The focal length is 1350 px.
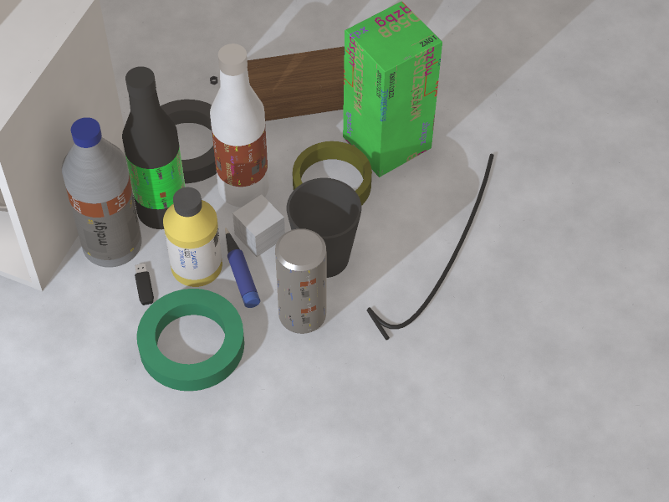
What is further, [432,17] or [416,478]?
[432,17]

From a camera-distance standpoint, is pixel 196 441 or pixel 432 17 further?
pixel 432 17

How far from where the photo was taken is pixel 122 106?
166.7cm

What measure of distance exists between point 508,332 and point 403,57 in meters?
0.324

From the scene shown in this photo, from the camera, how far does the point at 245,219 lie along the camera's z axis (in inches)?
59.89

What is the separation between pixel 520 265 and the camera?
5.048ft

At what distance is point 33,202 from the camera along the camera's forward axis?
4.658ft

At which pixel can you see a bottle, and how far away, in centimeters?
(238, 131), 146.7 centimeters

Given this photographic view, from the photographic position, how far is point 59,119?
1.412m

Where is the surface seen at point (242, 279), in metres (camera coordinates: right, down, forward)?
(-0.102, 0.031, 1.505)

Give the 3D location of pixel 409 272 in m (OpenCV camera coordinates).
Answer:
(0.085, 0.024, 1.533)

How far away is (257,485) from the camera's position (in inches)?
54.53

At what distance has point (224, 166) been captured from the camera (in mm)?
1525

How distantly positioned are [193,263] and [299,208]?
132mm

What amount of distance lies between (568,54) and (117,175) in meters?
0.630

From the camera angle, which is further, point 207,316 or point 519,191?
point 519,191

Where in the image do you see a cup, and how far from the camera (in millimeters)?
[327,217], 1530 millimeters

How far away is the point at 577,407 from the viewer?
4.717 ft

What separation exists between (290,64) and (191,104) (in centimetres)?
12.9
